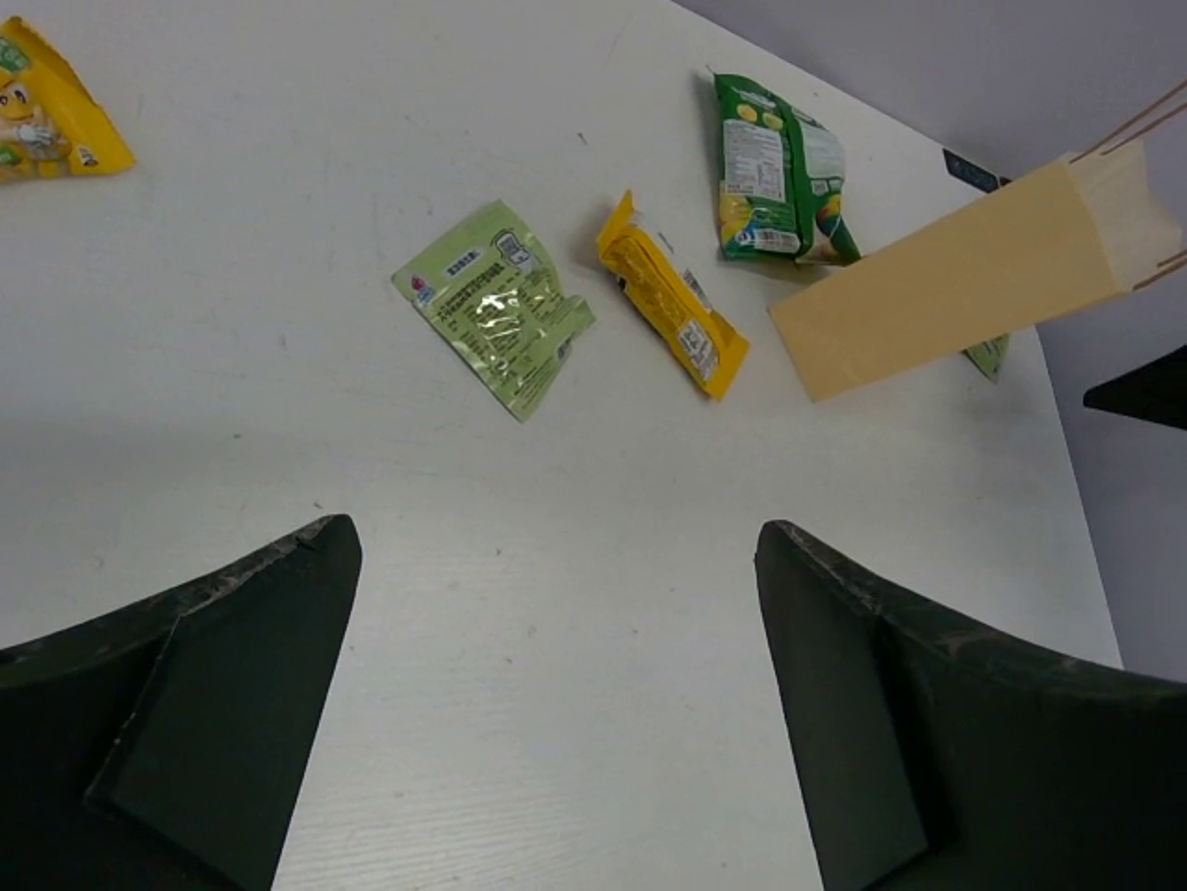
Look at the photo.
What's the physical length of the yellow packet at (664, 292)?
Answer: 13.6 cm
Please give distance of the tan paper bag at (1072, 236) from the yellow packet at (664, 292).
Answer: 22.6 cm
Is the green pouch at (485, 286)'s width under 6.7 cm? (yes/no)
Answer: no
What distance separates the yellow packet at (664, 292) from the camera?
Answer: 46.3 cm
